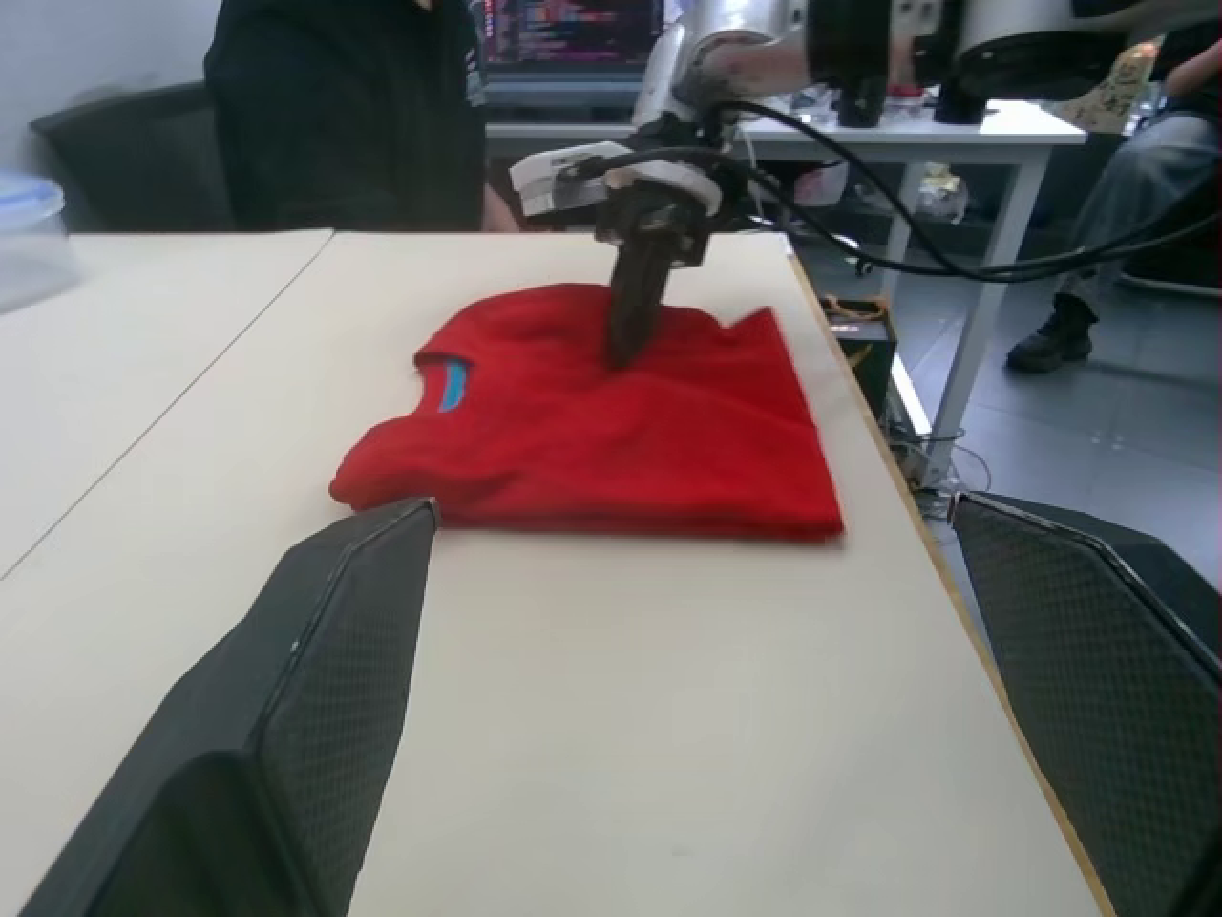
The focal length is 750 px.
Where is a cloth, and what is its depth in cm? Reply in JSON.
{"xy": [350, 100], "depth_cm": 83.1}
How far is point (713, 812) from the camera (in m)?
0.214
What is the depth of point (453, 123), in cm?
88.1
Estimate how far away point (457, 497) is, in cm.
32.6
